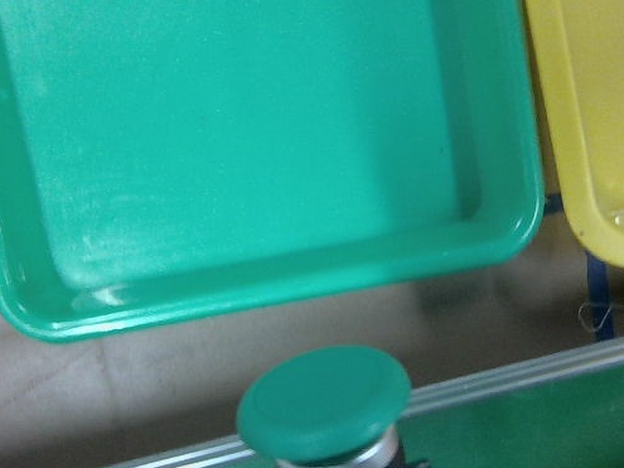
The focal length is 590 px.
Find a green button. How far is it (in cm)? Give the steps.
Position in the image: (327, 403)
Opposite edges: (240, 435), (406, 373)
Span in pixels = √((406 − 240)² + (435 − 373)²) = 177 px
Actual span ≈ 4.1 cm
Depth = focal length × actual span / span in pixels = 590 × 4.1 / 177 = 13.7 cm
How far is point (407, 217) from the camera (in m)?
0.287
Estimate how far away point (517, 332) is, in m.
0.298
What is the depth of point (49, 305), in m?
0.269
